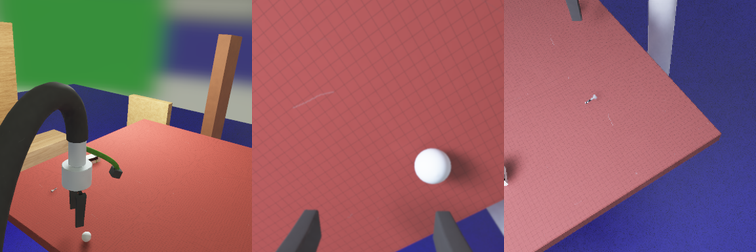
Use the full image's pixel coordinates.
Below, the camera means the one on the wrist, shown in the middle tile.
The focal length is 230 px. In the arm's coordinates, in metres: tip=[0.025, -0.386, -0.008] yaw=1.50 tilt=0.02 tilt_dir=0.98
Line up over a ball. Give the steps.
Ball: at (433, 166)
Spot straight below the gripper: (378, 179)
Offset right in the picture ~ 0.039 m
Offset up in the picture ~ 0.026 m
Picture right, in the arm's axes = (cos(yaw), sin(yaw)) = (cos(1.50), sin(1.50)) = (0.071, 0.997)
Picture up, in the arm's axes = (-sin(yaw), cos(yaw)) = (-0.997, 0.071)
Move = offset right * picture right + offset up * picture up = 0.039 * (0.071, 0.997) + 0.026 * (-0.997, 0.071) = (-0.023, 0.041) m
Goal = tip + move = (0.025, -0.386) + (-0.023, 0.041) = (0.002, -0.345) m
Distance to move = sqrt((-0.023)**2 + 0.041**2) = 0.047 m
Lined up already (within 0.02 m)? 0.047 >= 0.02, so no
